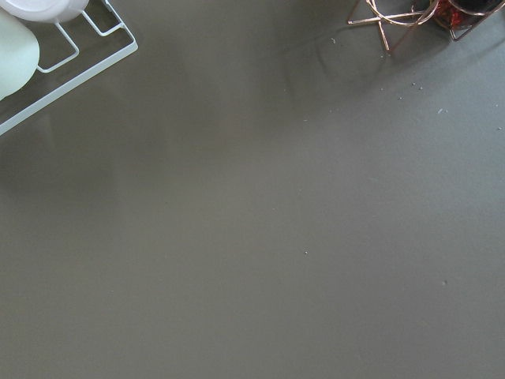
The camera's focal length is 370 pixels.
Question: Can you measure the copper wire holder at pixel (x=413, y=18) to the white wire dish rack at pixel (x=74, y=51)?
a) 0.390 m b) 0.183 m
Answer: a

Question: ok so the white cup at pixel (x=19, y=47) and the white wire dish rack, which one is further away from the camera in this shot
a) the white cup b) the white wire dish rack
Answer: b

